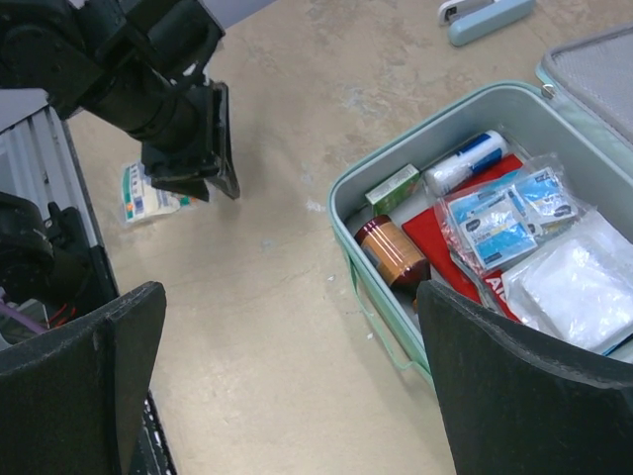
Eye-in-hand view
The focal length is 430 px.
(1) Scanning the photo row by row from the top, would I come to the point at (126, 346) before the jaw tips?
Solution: No.
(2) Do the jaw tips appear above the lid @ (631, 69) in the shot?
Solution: No.
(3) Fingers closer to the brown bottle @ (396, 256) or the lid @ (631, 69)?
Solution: The brown bottle.
